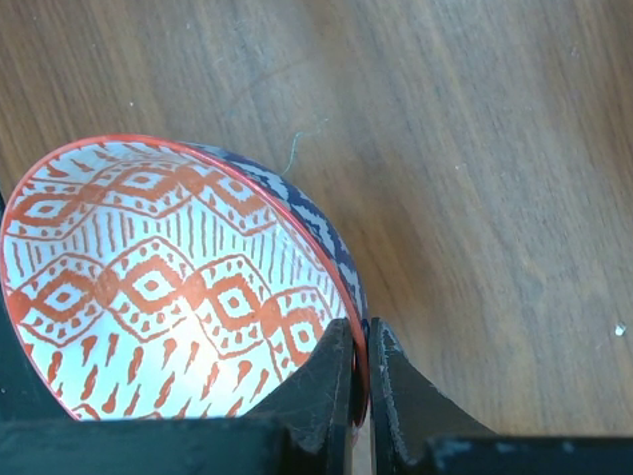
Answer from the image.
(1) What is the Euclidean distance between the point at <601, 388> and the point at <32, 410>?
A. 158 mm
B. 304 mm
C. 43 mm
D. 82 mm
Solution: B
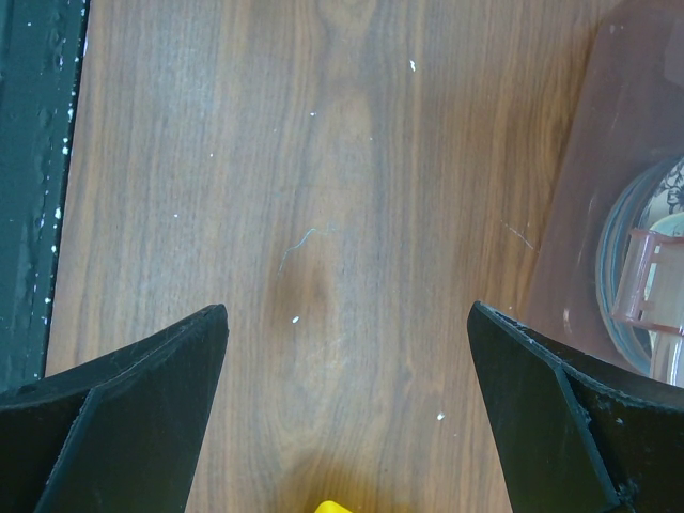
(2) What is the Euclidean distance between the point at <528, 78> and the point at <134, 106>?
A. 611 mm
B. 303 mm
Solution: B
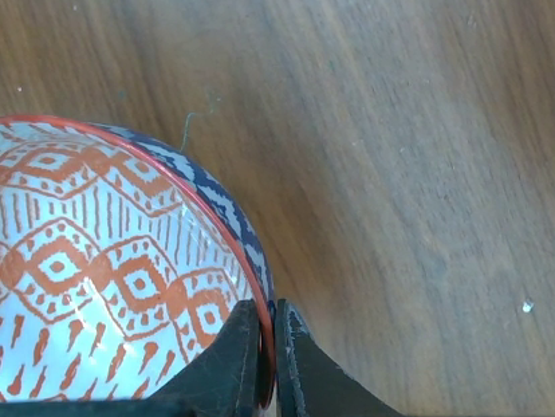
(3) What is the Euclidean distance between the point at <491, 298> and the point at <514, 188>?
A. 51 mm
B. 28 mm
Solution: A
